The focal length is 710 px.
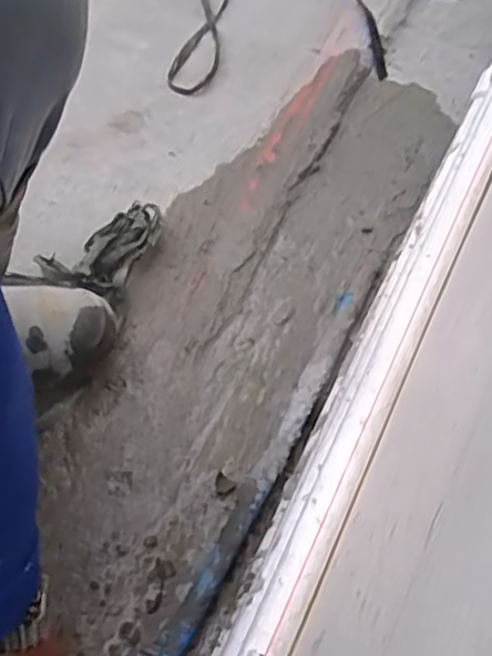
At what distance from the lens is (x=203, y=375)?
2.489 feet

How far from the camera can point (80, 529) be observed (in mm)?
659

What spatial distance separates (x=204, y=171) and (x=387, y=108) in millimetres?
260

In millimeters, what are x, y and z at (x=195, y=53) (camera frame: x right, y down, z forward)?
(-71, -360, 986)

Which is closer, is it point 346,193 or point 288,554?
point 288,554

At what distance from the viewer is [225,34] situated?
3.321 ft

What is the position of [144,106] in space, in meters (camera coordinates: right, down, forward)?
(-0.132, -0.277, 0.924)

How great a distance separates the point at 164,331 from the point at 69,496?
0.683 ft

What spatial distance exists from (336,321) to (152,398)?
0.21m

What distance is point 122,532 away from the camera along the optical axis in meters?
0.66

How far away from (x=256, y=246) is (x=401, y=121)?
282 millimetres

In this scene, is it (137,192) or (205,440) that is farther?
(137,192)

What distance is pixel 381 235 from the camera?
88.2 cm

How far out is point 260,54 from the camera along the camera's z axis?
101.0 cm

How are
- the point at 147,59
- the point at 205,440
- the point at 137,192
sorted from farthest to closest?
the point at 147,59 → the point at 137,192 → the point at 205,440

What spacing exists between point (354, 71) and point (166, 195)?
31.5 cm

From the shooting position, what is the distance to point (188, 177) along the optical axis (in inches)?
35.07

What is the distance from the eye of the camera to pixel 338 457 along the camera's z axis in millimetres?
454

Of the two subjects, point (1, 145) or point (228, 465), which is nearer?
point (1, 145)

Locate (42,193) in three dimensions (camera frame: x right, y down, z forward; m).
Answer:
(-0.241, -0.157, 0.834)

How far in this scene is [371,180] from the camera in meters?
0.91

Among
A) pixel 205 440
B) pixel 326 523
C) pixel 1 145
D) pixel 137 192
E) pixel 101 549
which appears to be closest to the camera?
pixel 1 145

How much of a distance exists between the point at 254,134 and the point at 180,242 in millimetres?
185
